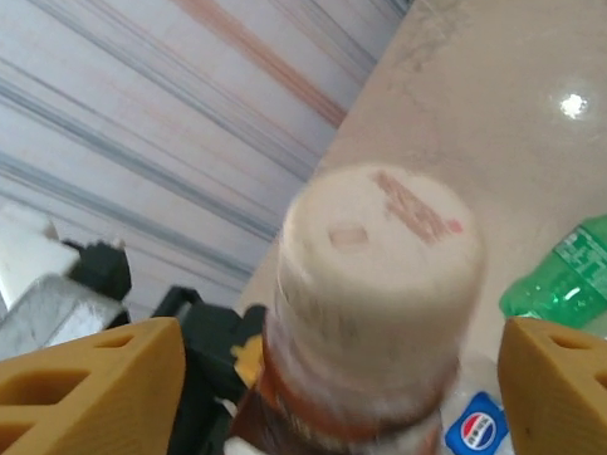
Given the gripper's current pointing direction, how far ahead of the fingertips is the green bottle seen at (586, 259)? 0.238 m from the fingertips.
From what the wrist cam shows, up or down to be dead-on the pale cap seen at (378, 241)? Go up.
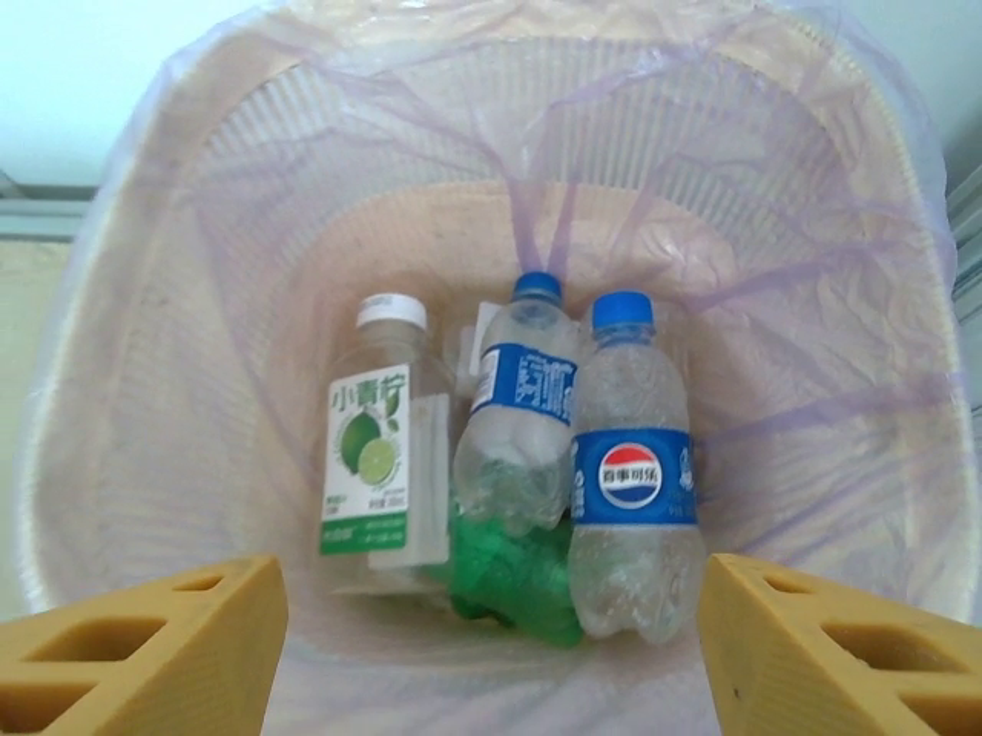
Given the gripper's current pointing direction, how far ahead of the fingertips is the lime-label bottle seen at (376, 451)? 0.187 m from the fingertips.
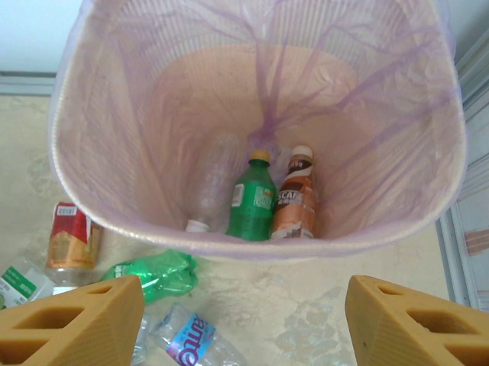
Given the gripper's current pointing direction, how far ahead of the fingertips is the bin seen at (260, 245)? 0.050 m from the fingertips.
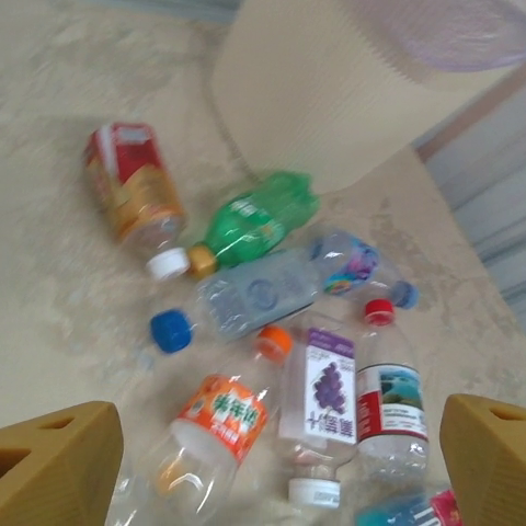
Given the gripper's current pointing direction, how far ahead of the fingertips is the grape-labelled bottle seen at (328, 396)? 0.209 m from the fingertips.
